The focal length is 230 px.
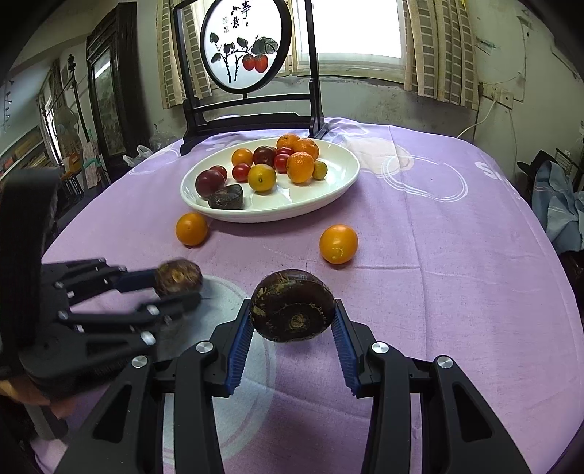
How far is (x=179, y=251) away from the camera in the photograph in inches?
9.20

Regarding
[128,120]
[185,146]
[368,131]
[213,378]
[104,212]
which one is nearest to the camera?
[213,378]

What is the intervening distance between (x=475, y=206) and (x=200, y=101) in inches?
54.81

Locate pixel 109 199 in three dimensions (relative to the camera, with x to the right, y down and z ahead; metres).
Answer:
(-0.399, -0.104, 0.358)

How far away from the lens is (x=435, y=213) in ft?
0.783

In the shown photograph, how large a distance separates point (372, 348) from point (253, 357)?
102 millimetres

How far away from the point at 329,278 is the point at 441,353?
0.114m

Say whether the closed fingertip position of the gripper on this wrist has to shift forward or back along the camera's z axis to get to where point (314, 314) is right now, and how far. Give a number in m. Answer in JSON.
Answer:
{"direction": "back", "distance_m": 0.027}

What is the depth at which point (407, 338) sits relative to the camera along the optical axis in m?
0.143

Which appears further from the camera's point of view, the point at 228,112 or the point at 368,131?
the point at 228,112

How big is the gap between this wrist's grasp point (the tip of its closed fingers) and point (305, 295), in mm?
33

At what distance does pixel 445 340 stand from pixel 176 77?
1323mm

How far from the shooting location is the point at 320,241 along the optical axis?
0.666 ft

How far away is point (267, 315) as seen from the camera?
0.328 ft

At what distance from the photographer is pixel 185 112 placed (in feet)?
1.537

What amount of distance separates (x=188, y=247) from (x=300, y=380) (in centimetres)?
18.4

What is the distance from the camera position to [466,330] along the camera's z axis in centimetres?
13.4

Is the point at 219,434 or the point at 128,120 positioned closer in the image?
the point at 219,434

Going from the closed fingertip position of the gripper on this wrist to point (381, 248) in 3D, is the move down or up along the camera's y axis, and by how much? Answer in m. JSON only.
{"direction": "up", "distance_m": 0.036}

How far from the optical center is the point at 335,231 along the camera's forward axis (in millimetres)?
195

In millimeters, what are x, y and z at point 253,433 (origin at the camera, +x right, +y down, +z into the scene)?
(-26, 118, 106)

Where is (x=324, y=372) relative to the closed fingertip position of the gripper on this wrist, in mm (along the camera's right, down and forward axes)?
(20, 48, 6)

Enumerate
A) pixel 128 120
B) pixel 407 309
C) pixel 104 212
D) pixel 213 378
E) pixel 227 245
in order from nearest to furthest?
pixel 213 378 → pixel 407 309 → pixel 227 245 → pixel 104 212 → pixel 128 120

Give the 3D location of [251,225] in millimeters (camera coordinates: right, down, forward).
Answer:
(-48, -26, 254)

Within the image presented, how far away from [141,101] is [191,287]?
5.598ft

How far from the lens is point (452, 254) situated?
0.193 meters

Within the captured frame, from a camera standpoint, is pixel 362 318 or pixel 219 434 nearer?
pixel 219 434
